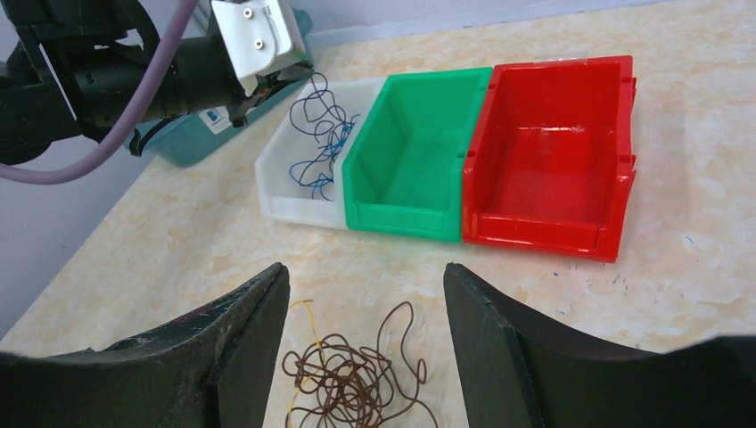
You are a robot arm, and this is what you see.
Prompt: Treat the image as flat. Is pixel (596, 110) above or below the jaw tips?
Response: above

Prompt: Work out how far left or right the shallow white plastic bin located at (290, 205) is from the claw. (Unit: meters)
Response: 0.094 m to the left

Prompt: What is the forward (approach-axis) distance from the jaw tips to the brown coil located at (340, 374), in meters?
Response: roughly 0.033 m

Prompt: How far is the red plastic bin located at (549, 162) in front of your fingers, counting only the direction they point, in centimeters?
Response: roughly 21.4 cm

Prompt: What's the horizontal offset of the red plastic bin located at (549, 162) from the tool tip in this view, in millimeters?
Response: 180 mm to the right

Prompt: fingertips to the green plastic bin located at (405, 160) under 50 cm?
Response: yes

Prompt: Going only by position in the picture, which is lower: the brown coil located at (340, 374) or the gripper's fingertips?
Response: the brown coil located at (340, 374)

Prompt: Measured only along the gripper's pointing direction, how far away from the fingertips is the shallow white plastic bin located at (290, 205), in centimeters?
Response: roughly 21.0 cm

